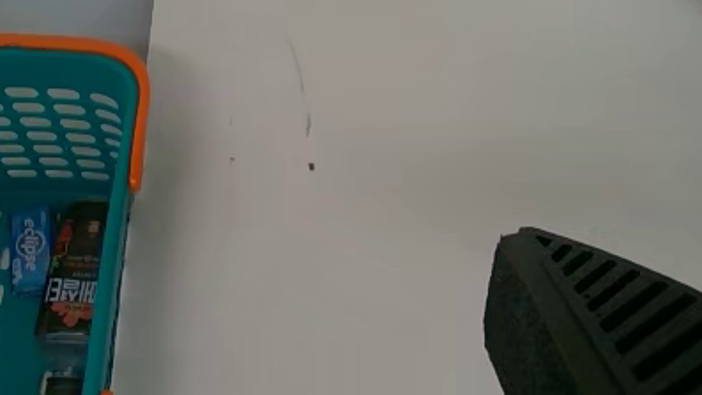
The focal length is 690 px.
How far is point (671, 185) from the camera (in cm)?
50.0
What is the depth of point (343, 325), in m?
0.450
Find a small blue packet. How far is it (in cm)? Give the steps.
Pixel: (32, 232)
Edge pixels: (31, 209), (31, 294)
Size in pixels = 294 - 209 = 85 px
Physical size ≈ 7.5 cm
Distance from the camera = focal length · physical size / size in pixels = 690 · 7.5 / 85 = 60.9 cm
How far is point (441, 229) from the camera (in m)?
0.482
